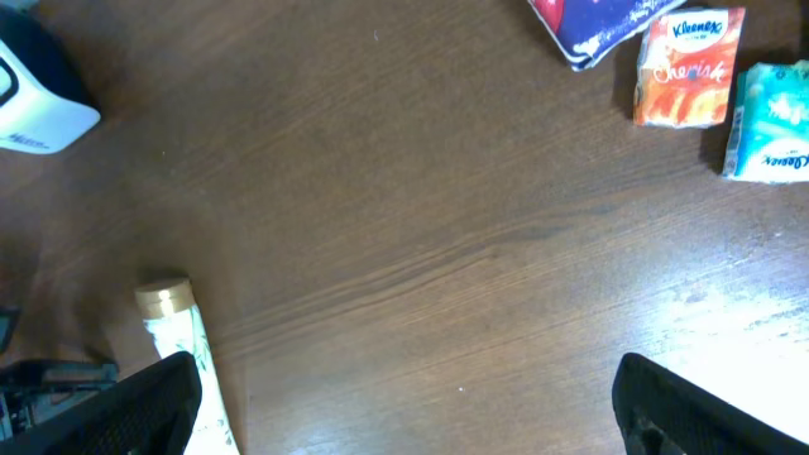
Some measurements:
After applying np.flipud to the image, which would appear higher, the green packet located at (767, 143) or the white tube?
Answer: The white tube.
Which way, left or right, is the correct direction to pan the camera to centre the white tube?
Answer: Left.
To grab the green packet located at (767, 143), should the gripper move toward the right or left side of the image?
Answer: Right.
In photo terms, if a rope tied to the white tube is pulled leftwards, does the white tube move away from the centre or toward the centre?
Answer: Away from the centre.
